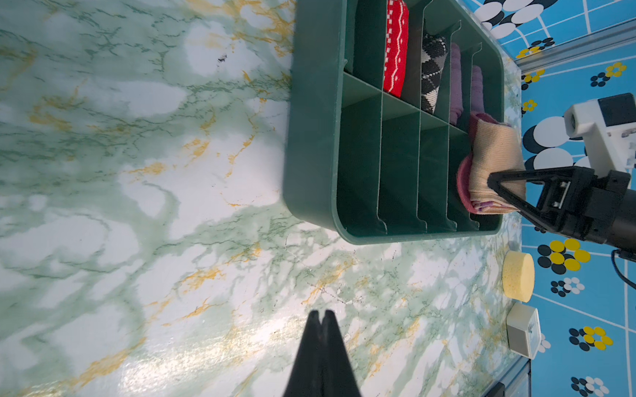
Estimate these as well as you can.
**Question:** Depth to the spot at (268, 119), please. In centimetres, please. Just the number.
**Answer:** 22

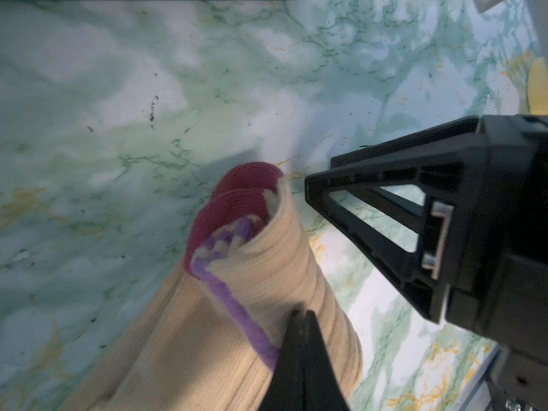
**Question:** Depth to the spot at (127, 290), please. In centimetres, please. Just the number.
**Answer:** 11

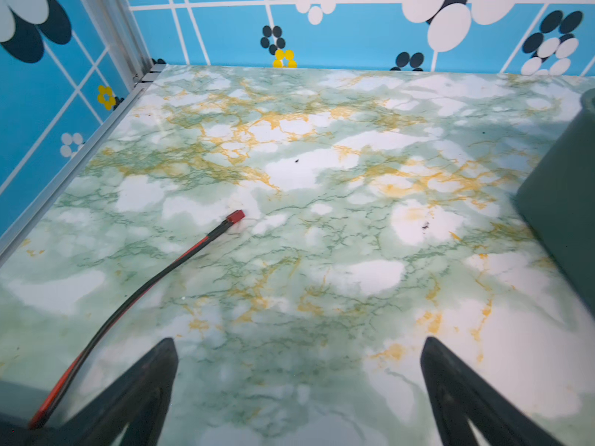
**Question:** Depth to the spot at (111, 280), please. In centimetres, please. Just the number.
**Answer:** 18

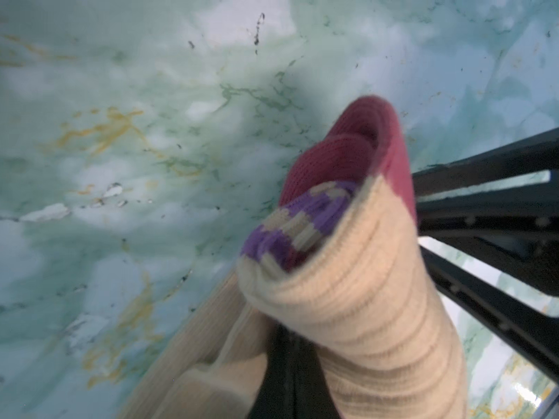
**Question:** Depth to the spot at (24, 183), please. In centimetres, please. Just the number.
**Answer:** 7

